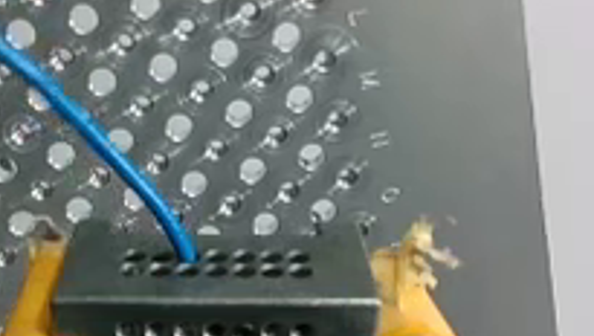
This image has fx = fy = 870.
* **closer to viewer point (447, 215) vs the black multi-hole connector at (210, 285):** black multi-hole connector at (210, 285)
* **measured depth of point (1, 102) (millimetres):** 273
* **point (499, 36)/point (99, 334) farther from lens:** point (499, 36)
* **range point (99, 334) to point (476, 137) (millimetres):** 200
* **depth of point (438, 215) (millimetres):** 301
* **3D dist the black multi-hole connector at (210, 285) to point (447, 215) (millimetres):** 195
* **lens-to-point (476, 137) distance (millimetres):** 293
